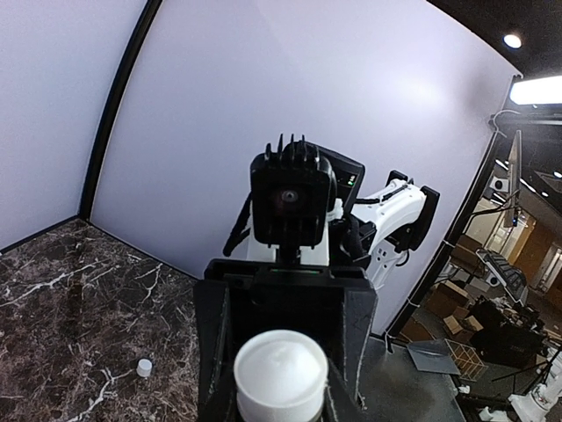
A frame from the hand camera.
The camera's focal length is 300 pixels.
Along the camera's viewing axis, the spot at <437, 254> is 76 cm out.
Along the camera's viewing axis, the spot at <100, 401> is 34 cm out.
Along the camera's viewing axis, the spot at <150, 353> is 47 cm out.
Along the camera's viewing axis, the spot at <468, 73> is 63 cm out.
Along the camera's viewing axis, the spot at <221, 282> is 16 cm out.
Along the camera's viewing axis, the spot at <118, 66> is 69 cm out.
